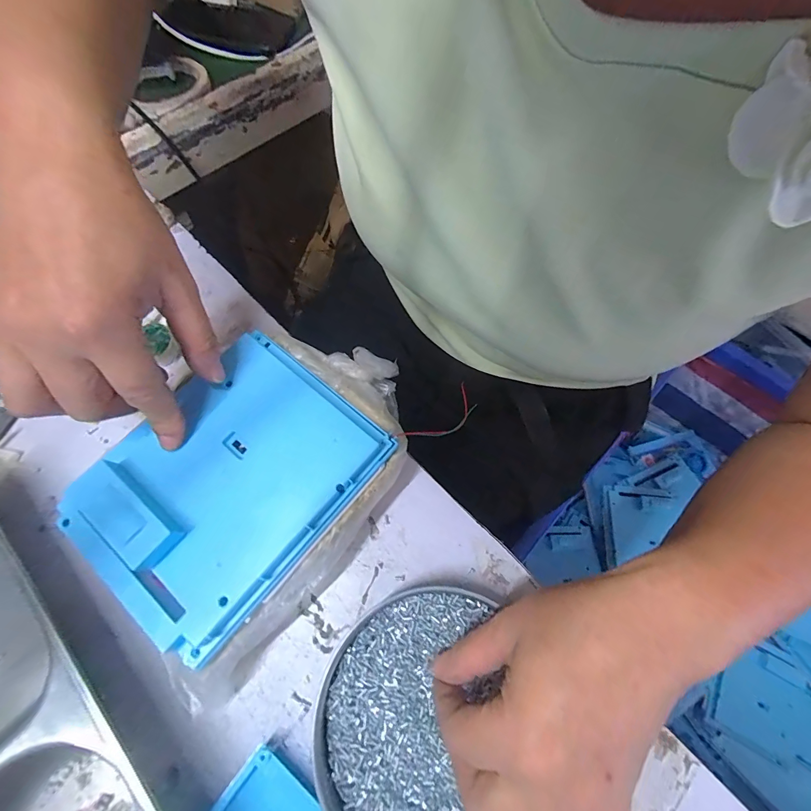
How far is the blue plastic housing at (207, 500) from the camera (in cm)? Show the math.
Opposite edges: (319, 379), (117, 601)
Real span ≈ 17.3 cm
Span in pixels = √((319 − 117)² + (601 − 379)²) = 300 px
Focal length ≈ 380 px
Depth = focal length × real span / span in pixels = 380 × 17.3 / 300 = 21.9 cm
